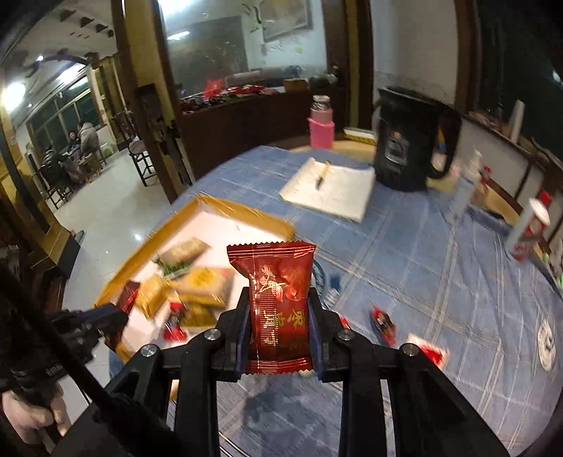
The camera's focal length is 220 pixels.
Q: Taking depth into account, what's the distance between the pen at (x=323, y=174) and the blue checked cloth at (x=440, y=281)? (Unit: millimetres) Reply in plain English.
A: Going straight from the pen at (x=323, y=174) to the blue checked cloth at (x=440, y=281) covers 353 mm.
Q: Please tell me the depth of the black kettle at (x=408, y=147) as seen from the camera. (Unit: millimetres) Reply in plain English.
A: The black kettle at (x=408, y=147) sits 377 mm from the camera.
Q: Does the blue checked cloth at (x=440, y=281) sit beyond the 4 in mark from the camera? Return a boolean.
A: true
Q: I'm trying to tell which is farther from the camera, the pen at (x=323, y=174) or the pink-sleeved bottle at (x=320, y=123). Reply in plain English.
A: Of the two, the pen at (x=323, y=174) and the pink-sleeved bottle at (x=320, y=123), the farther is the pink-sleeved bottle.
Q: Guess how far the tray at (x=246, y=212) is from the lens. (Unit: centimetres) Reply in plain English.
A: The distance between the lens and the tray at (x=246, y=212) is 38.4 cm.
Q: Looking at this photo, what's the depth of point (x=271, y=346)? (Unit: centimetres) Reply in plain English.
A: The camera sees point (x=271, y=346) at a depth of 9.4 cm.
